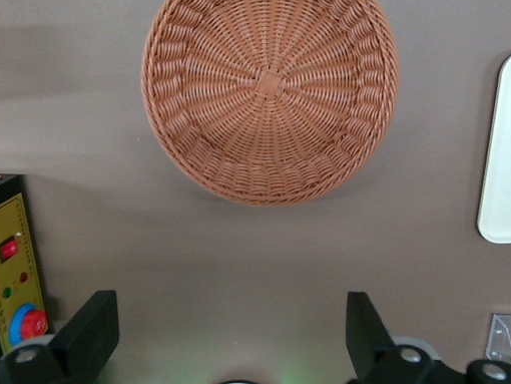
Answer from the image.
Compared with the jaws, the basket at (271, 87) is off to the right.
